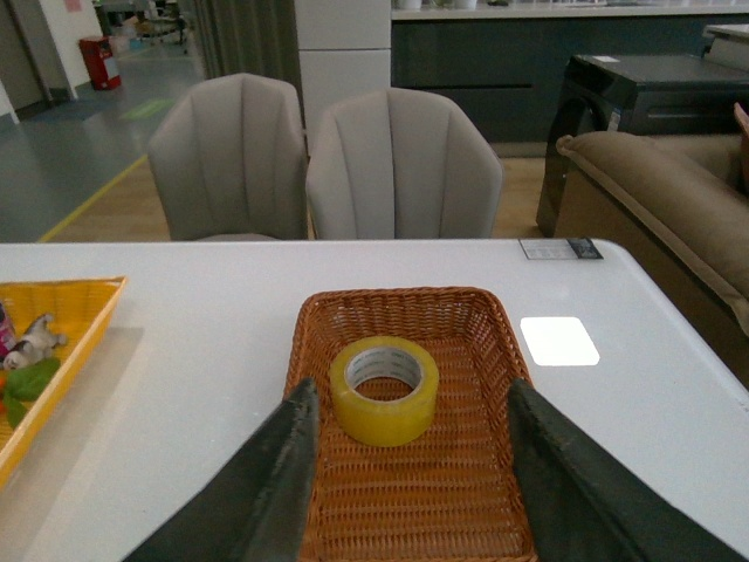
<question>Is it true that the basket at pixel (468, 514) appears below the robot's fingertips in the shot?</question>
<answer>yes</answer>
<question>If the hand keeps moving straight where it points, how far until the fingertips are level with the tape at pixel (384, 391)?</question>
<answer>31.9 cm</answer>
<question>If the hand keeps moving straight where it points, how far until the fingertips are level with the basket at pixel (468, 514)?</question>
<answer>17.8 cm</answer>
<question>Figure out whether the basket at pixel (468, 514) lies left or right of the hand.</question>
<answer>right</answer>
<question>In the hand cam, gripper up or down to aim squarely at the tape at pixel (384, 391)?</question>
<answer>down</answer>
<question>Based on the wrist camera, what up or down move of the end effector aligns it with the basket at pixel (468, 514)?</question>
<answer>down 31.0 cm</answer>
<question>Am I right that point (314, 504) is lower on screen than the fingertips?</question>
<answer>yes</answer>
